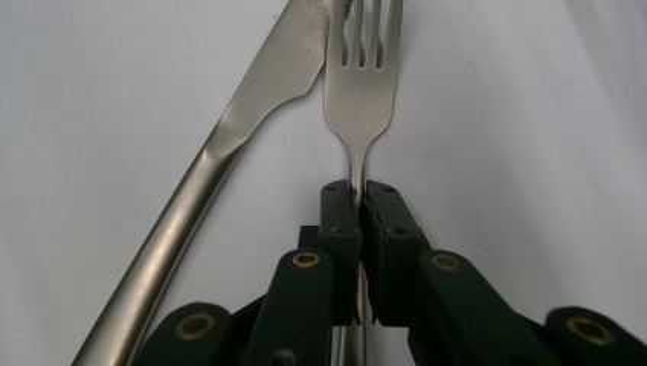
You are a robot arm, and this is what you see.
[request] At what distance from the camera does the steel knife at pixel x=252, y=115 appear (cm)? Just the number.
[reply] 10.9
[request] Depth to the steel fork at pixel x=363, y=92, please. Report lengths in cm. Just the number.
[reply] 8.9
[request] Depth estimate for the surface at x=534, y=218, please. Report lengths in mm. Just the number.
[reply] 110
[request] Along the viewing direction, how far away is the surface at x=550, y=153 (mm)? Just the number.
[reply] 112
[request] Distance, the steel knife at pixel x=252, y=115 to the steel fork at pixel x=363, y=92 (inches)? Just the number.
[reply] 1.5
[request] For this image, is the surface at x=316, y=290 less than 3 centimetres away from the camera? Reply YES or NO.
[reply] NO
